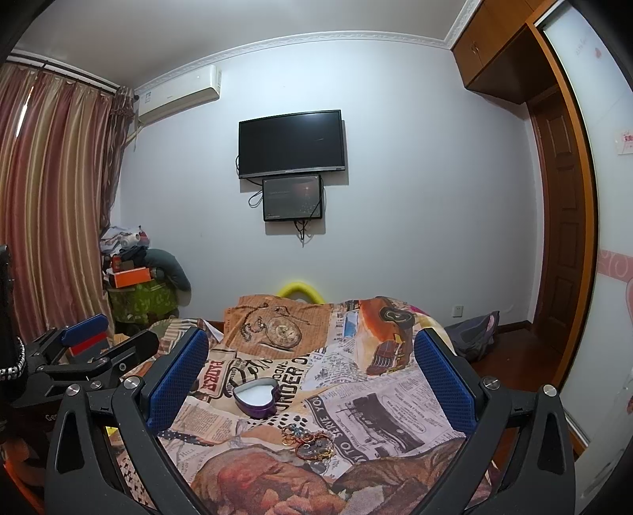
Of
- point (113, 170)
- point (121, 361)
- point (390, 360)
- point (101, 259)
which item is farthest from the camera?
point (113, 170)

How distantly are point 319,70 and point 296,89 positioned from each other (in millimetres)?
252

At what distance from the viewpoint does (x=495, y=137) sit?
1330 mm

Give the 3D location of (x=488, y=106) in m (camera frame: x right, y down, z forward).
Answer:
(1.481, -1.282, 1.287)

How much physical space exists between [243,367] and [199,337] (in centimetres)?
54.9

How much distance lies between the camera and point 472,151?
139.2 centimetres

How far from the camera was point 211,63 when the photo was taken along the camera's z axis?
59.14 inches

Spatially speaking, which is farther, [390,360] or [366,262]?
[366,262]

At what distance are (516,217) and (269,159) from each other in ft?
6.46

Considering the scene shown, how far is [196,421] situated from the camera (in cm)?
36.3

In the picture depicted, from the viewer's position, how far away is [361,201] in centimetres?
157.4

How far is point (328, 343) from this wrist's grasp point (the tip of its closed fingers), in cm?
74.6

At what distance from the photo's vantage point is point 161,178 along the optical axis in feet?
5.70

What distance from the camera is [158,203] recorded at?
1.77 metres

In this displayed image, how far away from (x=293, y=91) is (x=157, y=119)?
1.30m

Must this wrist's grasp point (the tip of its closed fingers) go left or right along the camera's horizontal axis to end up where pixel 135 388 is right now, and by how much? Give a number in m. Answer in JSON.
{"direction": "left", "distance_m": 0.062}

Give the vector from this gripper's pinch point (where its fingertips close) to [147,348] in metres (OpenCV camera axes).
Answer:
(-0.110, 0.022, 0.002)

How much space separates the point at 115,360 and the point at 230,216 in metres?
1.71

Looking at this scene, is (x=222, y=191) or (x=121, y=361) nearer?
(x=121, y=361)

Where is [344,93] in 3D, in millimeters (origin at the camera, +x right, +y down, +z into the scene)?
(264, -1221, 1456)

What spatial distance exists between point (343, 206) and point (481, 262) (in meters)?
1.14

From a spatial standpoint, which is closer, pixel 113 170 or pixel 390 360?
pixel 390 360

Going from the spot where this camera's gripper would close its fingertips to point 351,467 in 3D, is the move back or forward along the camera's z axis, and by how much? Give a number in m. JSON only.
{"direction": "forward", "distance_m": 0.103}

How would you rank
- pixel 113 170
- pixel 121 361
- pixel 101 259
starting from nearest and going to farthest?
1. pixel 121 361
2. pixel 101 259
3. pixel 113 170

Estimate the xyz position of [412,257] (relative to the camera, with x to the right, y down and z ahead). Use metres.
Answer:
(0.720, -0.031, 1.587)

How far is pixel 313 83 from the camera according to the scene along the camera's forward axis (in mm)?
1467

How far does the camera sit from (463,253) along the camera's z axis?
1528mm
